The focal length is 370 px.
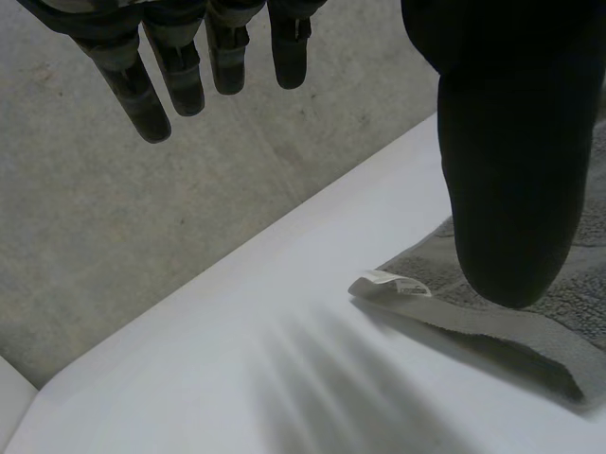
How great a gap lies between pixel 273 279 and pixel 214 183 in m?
0.24

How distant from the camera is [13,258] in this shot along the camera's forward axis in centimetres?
59.9

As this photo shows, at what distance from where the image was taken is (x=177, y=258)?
2.255 feet

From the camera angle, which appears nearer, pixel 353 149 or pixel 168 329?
pixel 168 329

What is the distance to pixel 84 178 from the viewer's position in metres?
0.62

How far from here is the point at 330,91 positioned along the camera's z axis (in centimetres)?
74.3

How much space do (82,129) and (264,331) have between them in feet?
1.48

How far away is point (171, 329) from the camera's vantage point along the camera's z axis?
22.19 inches

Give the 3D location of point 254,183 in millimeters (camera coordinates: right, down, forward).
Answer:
(-96, -89, 717)

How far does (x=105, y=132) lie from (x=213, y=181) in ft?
0.63

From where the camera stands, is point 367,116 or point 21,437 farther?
point 367,116

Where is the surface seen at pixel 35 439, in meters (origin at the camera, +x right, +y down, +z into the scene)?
(-0.344, 0.269, 0.474)

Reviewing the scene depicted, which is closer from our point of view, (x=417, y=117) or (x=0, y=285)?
(x=0, y=285)

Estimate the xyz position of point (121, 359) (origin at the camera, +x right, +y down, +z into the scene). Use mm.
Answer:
(-274, 196, 556)

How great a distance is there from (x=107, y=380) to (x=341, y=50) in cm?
70.6

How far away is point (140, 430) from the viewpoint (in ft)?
1.34

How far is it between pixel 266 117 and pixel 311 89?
108 mm

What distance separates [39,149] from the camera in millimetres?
588

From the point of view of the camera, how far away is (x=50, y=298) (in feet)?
2.05

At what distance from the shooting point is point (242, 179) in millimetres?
708

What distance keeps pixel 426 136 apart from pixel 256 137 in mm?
343
